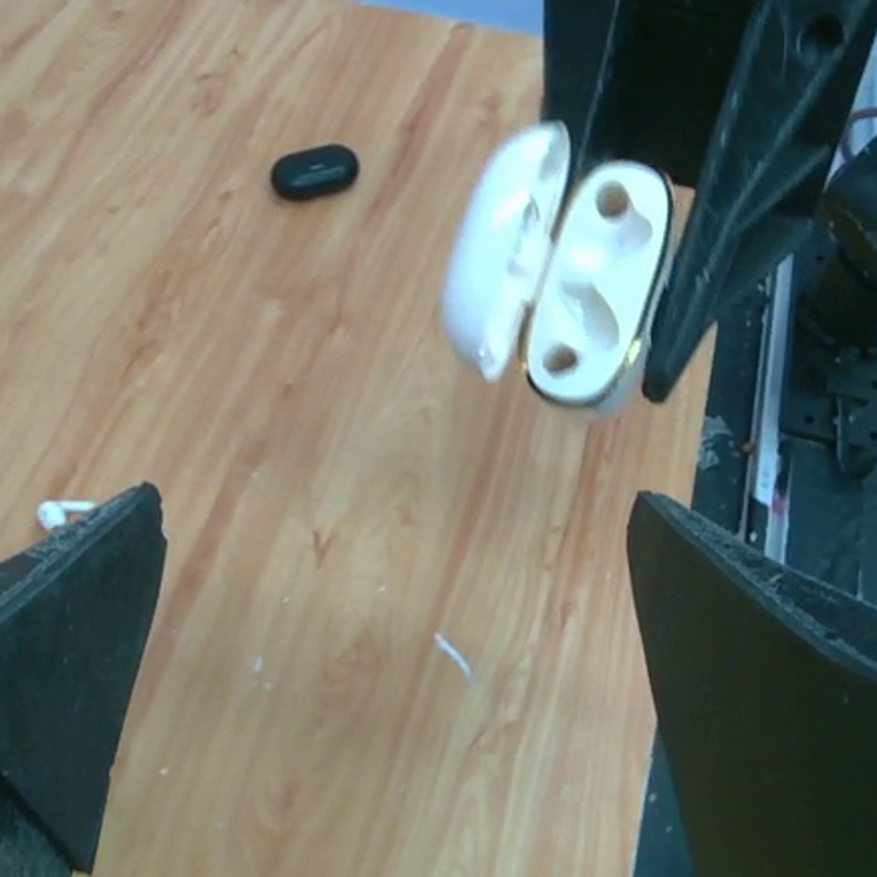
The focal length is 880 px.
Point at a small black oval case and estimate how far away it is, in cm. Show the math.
Position in the image: (313, 172)
Endpoints: (273, 183), (357, 162)
Size in the image = √((357 − 273)² + (183 − 162)²) = 87 px
Physical size ≈ 6.4 cm
Depth = focal length × physical size / size in the image = 880 × 6.4 / 87 = 64.7 cm
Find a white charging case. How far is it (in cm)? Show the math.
Position in the image: (561, 253)
Endpoints: (458, 239), (659, 289)
Size in the image = √((659 − 458)² + (289 − 239)²) = 207 px
Physical size ≈ 4.1 cm
Depth = focal length × physical size / size in the image = 880 × 4.1 / 207 = 17.4 cm
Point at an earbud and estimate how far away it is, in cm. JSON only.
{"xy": [45, 509], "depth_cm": 50.8}
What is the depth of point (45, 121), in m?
0.695
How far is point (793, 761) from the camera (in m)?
0.088
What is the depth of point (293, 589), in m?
0.493
